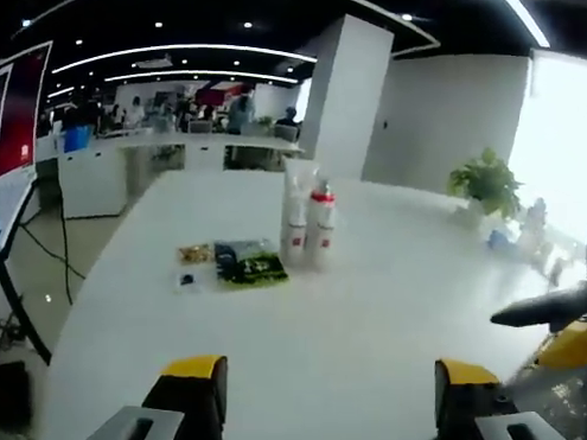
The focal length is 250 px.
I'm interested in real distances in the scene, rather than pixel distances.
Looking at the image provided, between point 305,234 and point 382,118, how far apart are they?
141.68 inches

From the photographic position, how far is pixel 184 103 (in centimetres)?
462.3

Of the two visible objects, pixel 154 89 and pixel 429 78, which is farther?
pixel 154 89

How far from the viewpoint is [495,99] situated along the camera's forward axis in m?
1.773

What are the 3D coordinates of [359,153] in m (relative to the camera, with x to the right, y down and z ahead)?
(0.786, -0.824, 2.925)

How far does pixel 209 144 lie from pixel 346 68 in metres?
1.698

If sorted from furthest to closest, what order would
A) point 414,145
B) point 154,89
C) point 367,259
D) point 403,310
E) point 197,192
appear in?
point 154,89
point 414,145
point 197,192
point 367,259
point 403,310

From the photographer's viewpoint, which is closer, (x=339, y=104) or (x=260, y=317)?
(x=260, y=317)

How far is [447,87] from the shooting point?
2333 millimetres

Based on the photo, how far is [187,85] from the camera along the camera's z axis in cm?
468.4

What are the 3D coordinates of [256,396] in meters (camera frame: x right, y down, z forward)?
(-0.045, 0.177, 0.210)

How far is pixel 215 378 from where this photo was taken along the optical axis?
3.38 inches

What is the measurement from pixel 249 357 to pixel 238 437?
0.102m

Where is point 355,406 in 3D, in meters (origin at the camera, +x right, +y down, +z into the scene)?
(0.058, 0.195, 0.205)

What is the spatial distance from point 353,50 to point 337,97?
0.643 meters

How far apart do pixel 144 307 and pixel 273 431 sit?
0.797 feet

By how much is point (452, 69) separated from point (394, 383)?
11.117 ft

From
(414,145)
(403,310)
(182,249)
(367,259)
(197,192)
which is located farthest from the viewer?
(414,145)

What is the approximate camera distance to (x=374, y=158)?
355.6cm

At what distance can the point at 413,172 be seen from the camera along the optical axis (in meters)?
2.885

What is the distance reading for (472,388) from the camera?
0.057m

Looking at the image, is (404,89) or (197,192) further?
(404,89)

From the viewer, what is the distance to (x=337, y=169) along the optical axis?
2.946m
